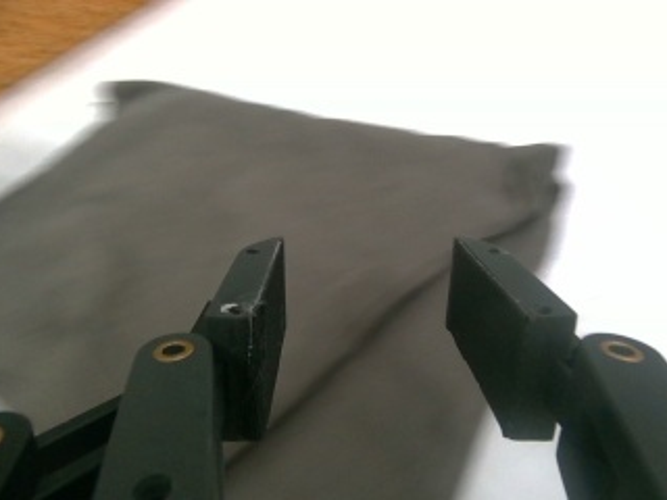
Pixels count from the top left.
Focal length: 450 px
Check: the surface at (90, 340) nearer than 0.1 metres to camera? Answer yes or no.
No.
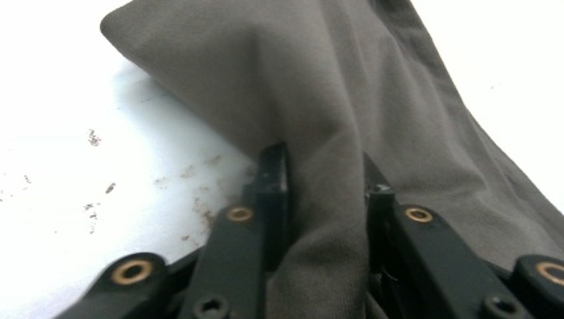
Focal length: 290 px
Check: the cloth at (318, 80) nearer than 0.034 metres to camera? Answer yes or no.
No.
